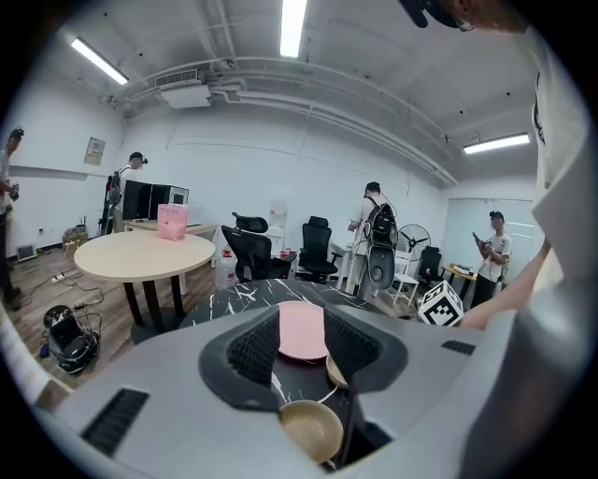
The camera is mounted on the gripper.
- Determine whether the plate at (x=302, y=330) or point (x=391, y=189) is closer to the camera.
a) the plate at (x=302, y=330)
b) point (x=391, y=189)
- a
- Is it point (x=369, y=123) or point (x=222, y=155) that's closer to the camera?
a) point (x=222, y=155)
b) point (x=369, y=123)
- b
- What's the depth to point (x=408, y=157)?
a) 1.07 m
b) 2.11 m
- b
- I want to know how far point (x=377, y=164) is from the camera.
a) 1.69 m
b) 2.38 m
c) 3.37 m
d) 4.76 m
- b
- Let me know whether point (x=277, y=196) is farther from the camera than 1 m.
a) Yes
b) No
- a
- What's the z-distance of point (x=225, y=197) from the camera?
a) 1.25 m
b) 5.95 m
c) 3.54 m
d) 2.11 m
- d
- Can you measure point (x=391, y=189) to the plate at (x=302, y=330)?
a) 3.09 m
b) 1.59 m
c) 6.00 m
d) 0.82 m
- a
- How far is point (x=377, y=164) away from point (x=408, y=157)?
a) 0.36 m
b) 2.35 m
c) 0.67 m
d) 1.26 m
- c
